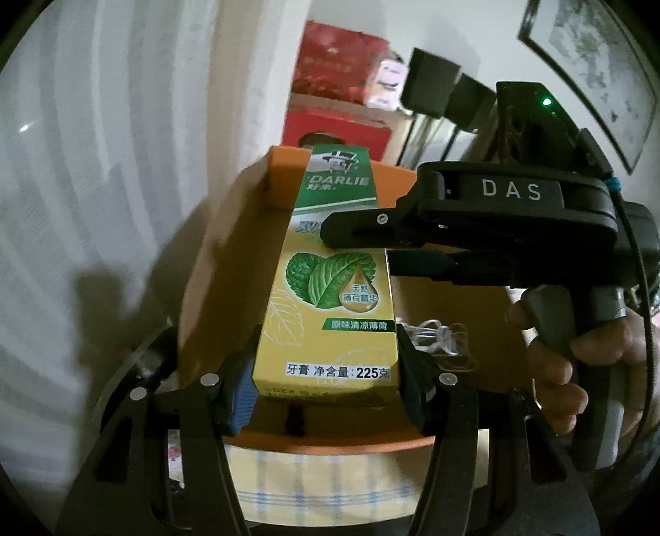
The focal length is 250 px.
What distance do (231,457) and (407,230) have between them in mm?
200

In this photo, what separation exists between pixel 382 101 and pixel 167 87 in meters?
0.628

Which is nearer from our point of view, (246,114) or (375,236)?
(375,236)

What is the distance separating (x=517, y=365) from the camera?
0.157 m

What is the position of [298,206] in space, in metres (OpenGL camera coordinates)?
(-0.019, 0.038, -0.160)

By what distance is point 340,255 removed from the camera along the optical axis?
0.430 ft

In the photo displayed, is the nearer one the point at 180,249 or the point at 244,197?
the point at 244,197

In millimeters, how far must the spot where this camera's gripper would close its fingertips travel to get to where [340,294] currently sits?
27

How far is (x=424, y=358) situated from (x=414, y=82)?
821 millimetres

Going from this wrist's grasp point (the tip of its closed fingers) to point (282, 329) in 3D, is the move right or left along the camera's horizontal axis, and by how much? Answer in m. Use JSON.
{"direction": "left", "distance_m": 0.019}

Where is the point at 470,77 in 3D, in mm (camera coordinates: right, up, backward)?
(539, 708, -645)

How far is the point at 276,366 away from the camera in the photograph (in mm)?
91

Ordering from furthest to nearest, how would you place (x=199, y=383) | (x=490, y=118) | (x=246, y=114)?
1. (x=490, y=118)
2. (x=246, y=114)
3. (x=199, y=383)

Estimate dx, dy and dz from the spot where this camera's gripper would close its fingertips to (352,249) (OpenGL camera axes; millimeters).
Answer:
(13, 43, -2)

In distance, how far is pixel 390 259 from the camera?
178 millimetres

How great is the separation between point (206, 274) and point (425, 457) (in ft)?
0.785

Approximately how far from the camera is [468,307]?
24.1 cm

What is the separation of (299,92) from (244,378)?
656 mm

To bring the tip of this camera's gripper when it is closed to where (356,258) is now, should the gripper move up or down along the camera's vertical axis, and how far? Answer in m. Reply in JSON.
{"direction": "up", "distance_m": 0.038}

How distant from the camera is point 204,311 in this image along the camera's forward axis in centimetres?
15.3

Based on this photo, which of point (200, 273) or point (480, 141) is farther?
point (480, 141)

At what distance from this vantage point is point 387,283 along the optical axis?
0.118 m

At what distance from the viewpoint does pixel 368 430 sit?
0.590 feet

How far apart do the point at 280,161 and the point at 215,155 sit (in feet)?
0.272

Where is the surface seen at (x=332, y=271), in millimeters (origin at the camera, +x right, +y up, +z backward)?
(2, -3, -124)

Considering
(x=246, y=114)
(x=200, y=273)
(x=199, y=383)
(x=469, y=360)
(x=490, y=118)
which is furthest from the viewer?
(x=490, y=118)

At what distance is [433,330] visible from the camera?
0.725ft
